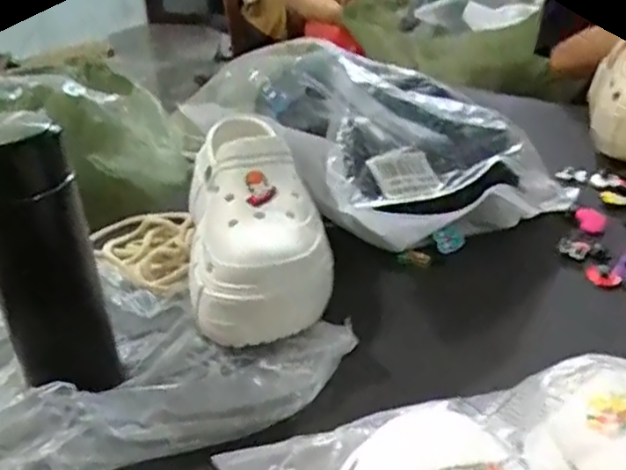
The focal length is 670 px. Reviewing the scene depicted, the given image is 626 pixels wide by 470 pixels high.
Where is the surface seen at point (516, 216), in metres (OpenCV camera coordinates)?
(0.188, -0.017, 0.615)

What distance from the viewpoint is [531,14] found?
1.251 m

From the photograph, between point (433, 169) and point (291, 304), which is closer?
point (291, 304)

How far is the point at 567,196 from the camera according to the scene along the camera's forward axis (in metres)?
0.645

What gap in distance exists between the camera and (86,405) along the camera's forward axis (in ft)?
1.270

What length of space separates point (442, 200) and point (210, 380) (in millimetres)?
224

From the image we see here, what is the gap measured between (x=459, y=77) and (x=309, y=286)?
93.1 cm

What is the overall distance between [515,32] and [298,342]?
3.291ft

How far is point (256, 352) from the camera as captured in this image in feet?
1.595

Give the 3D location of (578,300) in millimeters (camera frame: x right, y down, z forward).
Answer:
(213, 53, 535)

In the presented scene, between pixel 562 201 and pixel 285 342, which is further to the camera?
pixel 562 201

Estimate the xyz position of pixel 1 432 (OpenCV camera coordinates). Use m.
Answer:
(-0.180, 0.114, 0.384)

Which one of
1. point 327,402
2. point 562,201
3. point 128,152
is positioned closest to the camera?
point 327,402

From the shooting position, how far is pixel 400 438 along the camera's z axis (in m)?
0.310

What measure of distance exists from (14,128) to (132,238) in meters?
0.220

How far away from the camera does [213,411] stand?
1.440ft

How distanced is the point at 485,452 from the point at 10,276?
31.4cm

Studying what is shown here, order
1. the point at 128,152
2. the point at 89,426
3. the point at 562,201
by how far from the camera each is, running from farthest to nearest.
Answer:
the point at 128,152, the point at 562,201, the point at 89,426

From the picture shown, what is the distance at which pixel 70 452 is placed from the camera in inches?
15.58

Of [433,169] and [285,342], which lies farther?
[433,169]

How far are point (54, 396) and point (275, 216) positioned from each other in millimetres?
200

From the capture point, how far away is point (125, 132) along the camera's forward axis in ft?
3.640

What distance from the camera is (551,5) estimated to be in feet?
3.331
